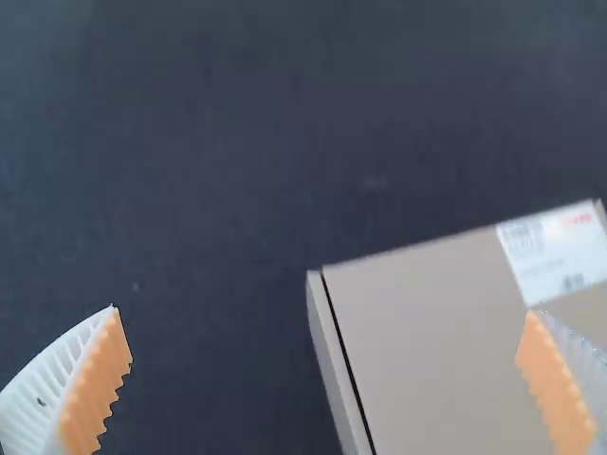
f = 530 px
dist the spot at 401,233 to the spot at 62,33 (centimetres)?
They're about 38.7 cm apart.
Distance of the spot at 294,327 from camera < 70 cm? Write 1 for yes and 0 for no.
1
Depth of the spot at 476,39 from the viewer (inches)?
Approximately 17.2 in.
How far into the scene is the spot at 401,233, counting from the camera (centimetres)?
35.3 cm from the camera.
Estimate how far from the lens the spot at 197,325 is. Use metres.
The camera is 0.319 m from the spot at 197,325.
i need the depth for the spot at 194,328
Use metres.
Roughly 0.318 m from the viewpoint.
